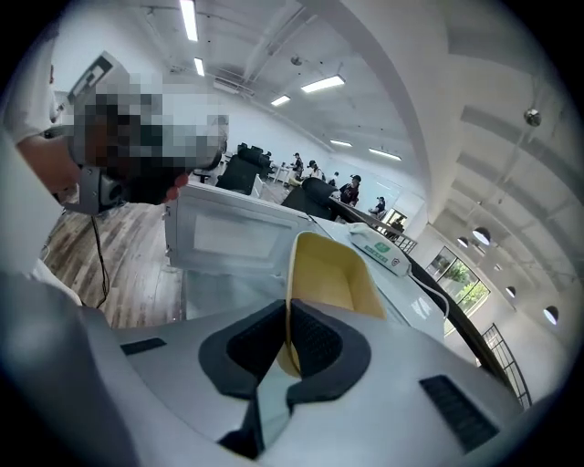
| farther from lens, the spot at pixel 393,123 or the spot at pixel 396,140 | spot at pixel 396,140 |
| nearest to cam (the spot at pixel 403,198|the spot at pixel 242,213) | spot at pixel 242,213 |
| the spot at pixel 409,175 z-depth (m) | 3.80 |
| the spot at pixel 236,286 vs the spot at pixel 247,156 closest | spot at pixel 236,286 |
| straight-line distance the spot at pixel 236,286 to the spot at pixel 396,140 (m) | 5.92 |
